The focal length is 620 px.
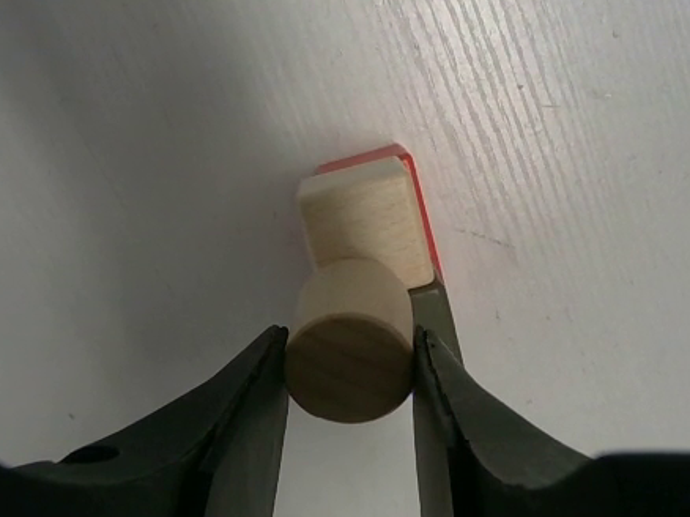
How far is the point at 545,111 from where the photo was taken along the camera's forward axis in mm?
203

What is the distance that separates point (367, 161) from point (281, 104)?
4.4cm

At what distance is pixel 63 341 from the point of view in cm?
22.5

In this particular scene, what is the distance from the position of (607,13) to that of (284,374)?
0.16 metres

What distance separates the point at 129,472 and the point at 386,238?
0.324 ft

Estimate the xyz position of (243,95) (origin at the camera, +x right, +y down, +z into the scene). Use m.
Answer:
(-0.032, -0.052, 0.201)

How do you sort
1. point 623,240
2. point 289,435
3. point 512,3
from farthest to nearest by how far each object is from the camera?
point 289,435, point 623,240, point 512,3

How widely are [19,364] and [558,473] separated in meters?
0.21

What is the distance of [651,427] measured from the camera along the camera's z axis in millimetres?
239

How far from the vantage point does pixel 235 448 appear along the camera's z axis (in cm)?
8.2

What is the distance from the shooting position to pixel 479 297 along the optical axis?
222mm

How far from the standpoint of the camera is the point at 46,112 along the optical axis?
0.664 feet

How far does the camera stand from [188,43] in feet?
0.65

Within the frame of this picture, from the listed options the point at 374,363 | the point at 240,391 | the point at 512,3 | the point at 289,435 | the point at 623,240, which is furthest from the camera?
the point at 289,435

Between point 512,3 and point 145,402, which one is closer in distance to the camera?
point 512,3

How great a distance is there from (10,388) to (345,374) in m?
0.16

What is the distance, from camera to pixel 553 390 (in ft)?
0.77

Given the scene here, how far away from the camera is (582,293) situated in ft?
0.73

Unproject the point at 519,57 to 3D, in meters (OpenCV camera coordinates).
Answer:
(0.057, -0.065, 0.198)

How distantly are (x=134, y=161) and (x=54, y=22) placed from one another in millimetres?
47

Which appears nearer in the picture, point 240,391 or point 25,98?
point 240,391

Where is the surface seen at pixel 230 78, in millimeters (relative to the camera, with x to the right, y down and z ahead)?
(-36, -57, 199)
